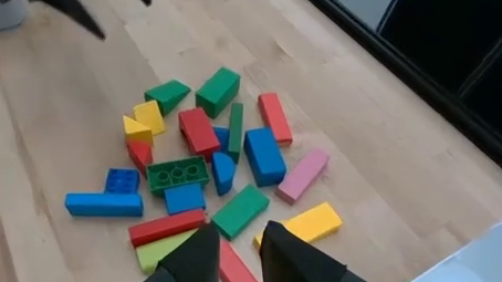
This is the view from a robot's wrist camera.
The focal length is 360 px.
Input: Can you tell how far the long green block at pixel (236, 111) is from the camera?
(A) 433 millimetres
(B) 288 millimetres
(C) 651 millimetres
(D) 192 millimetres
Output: (A)
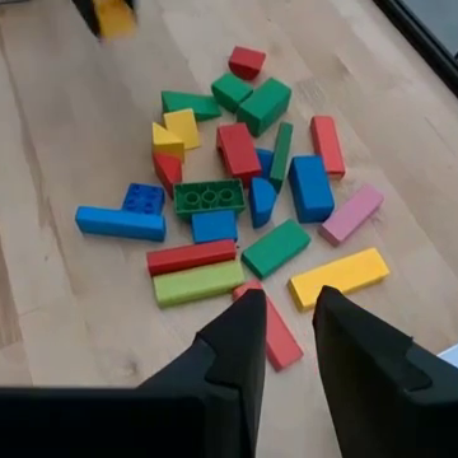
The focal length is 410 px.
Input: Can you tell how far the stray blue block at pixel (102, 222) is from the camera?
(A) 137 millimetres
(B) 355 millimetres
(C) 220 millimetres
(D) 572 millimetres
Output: (B)
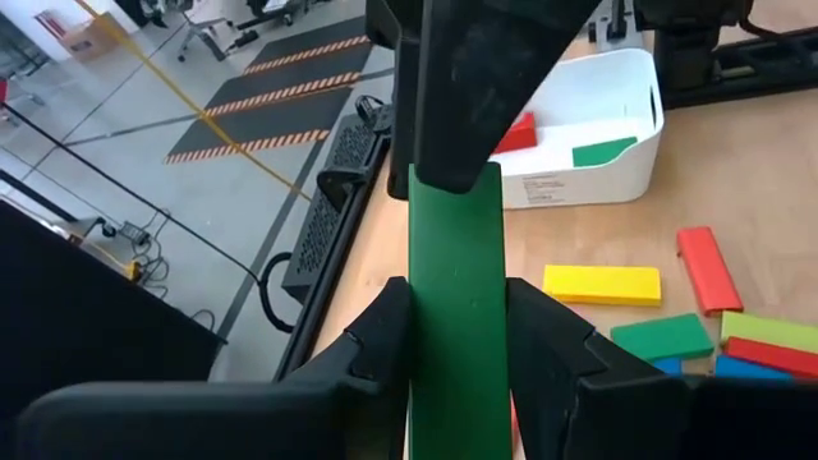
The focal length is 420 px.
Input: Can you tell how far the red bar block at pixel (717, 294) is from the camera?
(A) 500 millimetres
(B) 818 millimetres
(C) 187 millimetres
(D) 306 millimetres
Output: (D)
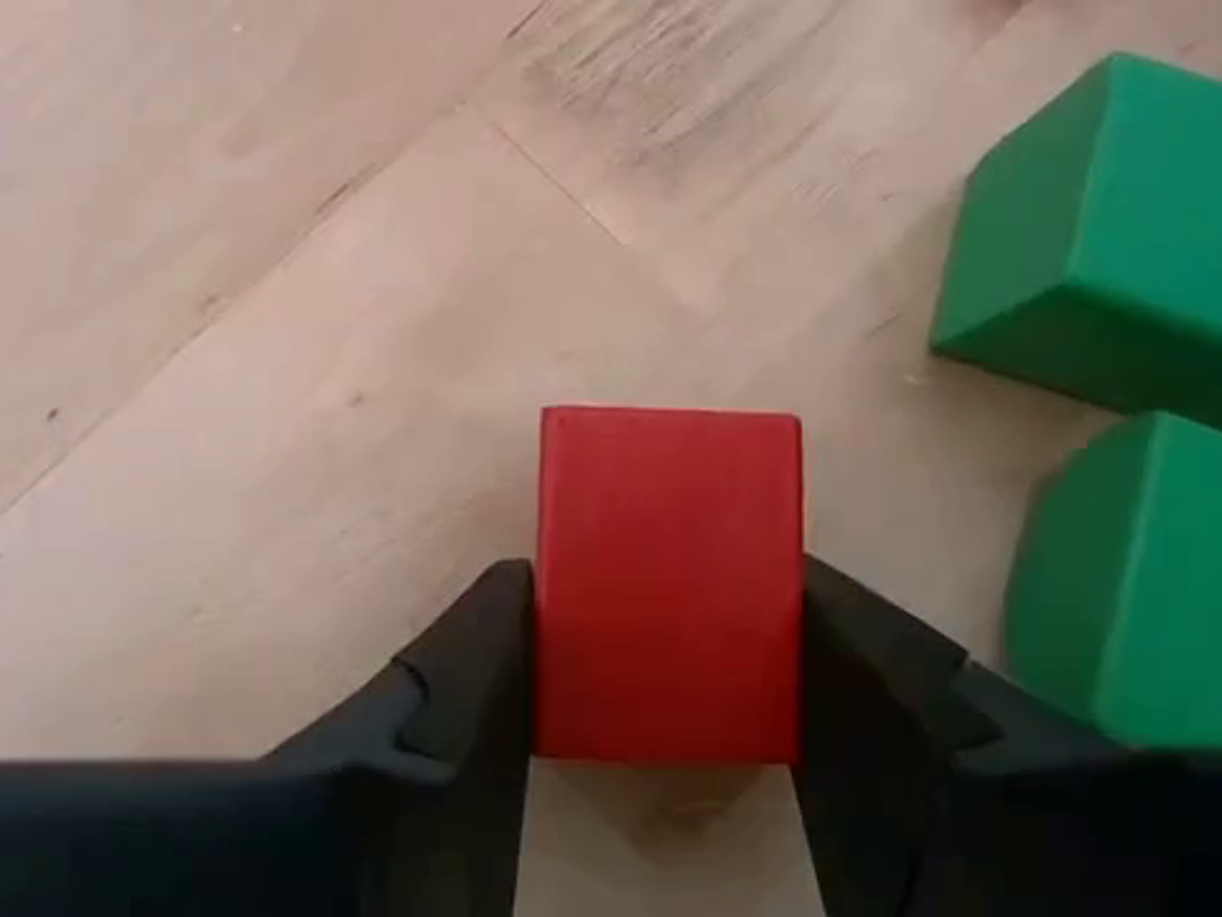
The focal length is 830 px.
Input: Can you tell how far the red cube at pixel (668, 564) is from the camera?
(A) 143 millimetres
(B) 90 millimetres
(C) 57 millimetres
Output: (B)
